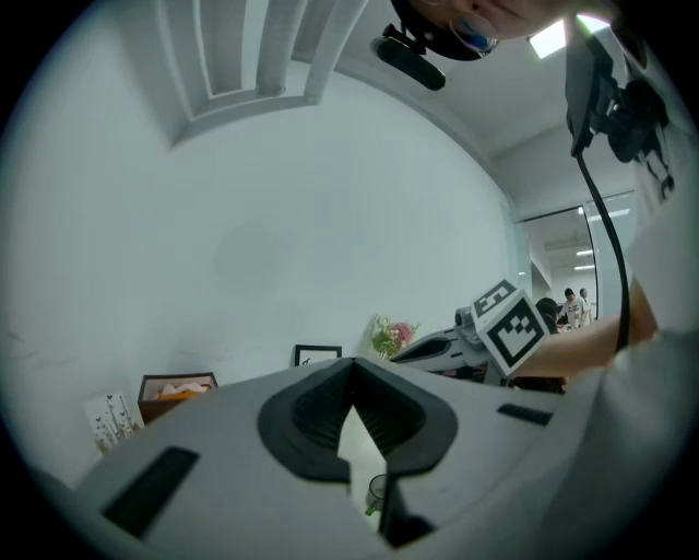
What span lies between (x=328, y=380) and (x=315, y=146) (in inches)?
27.67

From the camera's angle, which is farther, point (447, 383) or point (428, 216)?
point (428, 216)

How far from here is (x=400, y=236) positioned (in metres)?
0.602

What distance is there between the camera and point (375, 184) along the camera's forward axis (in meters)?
0.582

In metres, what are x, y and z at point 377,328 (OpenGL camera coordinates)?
(0.086, -0.155, -0.488)

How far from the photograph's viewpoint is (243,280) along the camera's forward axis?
411 millimetres

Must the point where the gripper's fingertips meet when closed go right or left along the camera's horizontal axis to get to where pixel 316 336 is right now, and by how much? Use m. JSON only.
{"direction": "left", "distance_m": 0.106}

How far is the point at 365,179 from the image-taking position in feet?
1.867

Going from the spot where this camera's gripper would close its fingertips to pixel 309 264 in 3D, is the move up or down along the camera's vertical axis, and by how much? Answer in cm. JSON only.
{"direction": "up", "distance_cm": 9.5}

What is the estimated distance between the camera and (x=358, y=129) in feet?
1.914

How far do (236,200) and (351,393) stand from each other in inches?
21.93

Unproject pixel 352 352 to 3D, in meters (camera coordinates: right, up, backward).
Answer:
(0.010, -0.242, -0.506)

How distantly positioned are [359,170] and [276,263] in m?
0.461

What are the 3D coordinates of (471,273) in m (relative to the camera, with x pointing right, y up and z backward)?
(0.646, 0.022, -0.756)

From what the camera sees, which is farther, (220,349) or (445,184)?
(445,184)

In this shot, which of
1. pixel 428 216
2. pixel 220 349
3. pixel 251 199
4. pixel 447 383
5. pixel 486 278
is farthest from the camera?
pixel 486 278

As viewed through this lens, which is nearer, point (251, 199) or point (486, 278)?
point (251, 199)

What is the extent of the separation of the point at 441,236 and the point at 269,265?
28.16 inches

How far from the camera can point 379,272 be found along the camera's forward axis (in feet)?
1.834

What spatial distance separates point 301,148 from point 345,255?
426mm

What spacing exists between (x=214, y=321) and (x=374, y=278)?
1.647ft

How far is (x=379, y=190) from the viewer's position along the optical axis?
58.6 cm

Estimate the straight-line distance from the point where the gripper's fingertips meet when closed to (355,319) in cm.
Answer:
41.6

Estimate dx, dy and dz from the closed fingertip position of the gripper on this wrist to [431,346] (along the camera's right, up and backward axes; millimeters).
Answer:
(116, -48, -111)

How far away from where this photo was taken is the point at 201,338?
0.349 meters

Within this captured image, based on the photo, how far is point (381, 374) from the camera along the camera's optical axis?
0.268ft

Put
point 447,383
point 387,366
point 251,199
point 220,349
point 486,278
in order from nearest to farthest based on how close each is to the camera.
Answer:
point 447,383 → point 387,366 → point 220,349 → point 251,199 → point 486,278
